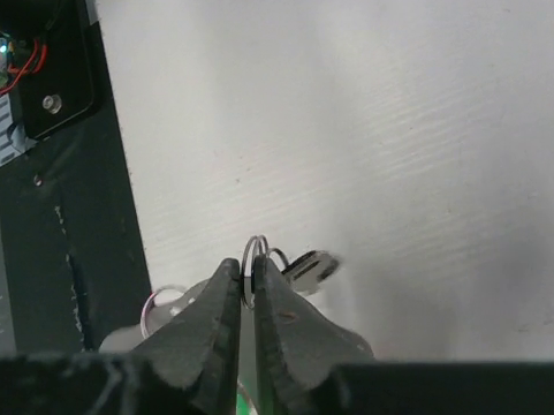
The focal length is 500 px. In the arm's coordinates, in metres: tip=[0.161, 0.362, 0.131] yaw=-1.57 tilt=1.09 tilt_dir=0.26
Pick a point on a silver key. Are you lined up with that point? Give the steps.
Silver key: pixel (312, 265)
Spot straight below the gripper: (354, 274)
Gap right in the image ≈ -0.018 m
Gap up in the image ≈ 0.004 m
Image right, in the arm's axes = (cos(yaw), sin(yaw)) = (cos(-1.57), sin(-1.57)) = (0.001, -1.000)
Image up, in the arm's axes = (-sin(yaw), cos(yaw)) = (1.000, 0.001)
Move = gap right * image right + gap up * image up = -0.018 * (0.001, -1.000) + 0.004 * (1.000, 0.001) = (0.004, 0.018) m
New position = tip + move = (0.161, 0.362) + (0.004, 0.018) = (0.165, 0.380) m
Distance to move = sqrt(0.004^2 + 0.018^2) = 0.018 m
Lined up (within 0.02 m)? 0.018 < 0.02, so yes
